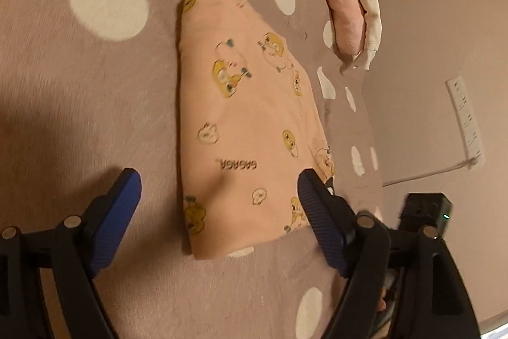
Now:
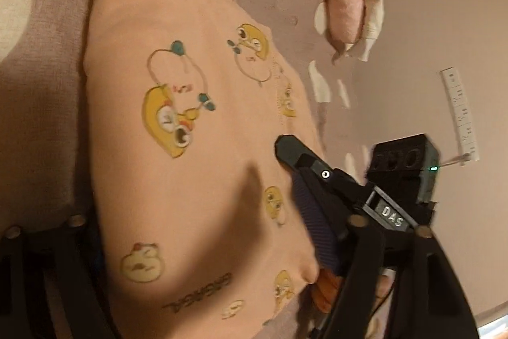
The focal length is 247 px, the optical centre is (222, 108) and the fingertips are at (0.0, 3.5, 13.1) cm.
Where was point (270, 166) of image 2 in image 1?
[287, 120]
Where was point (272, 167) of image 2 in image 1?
[287, 121]
